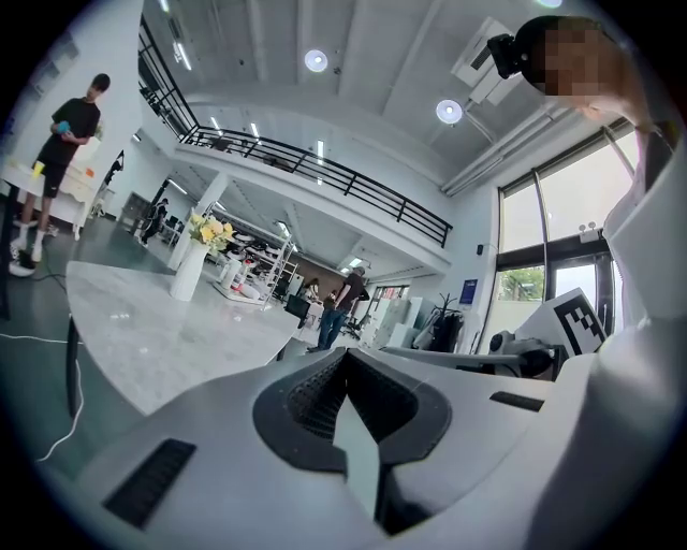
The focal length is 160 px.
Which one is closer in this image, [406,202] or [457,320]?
[457,320]

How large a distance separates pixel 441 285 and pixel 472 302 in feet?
3.35

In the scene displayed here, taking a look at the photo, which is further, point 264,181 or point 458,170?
point 458,170

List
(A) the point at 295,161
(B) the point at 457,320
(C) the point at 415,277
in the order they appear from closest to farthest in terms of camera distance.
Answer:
(B) the point at 457,320 < (A) the point at 295,161 < (C) the point at 415,277

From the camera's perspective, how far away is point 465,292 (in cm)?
258.0

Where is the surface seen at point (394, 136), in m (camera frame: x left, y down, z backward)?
(-1.386, -3.761, -3.689)

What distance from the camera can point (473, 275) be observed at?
2.53m

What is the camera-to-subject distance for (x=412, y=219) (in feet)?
11.90

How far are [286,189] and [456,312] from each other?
3917 mm

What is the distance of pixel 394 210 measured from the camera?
3591 mm

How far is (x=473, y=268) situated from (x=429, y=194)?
2401 mm

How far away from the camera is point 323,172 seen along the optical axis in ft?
11.51

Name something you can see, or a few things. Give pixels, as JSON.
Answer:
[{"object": "vase", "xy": [191, 271]}]

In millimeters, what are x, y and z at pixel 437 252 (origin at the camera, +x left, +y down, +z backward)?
(-2016, -392, -3257)

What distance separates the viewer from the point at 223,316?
0.57m

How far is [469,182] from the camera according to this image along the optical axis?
10.339 ft

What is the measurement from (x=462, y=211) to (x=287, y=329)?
15.119 feet

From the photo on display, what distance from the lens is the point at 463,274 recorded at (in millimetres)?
2818
